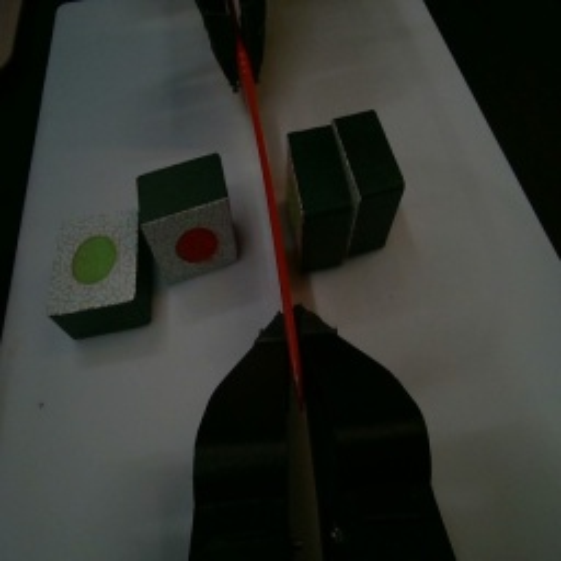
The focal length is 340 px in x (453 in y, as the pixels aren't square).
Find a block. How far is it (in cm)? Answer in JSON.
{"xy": [185, 218], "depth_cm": 13.1}
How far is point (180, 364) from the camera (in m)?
0.140
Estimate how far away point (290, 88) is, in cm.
19.7
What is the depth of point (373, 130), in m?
0.136
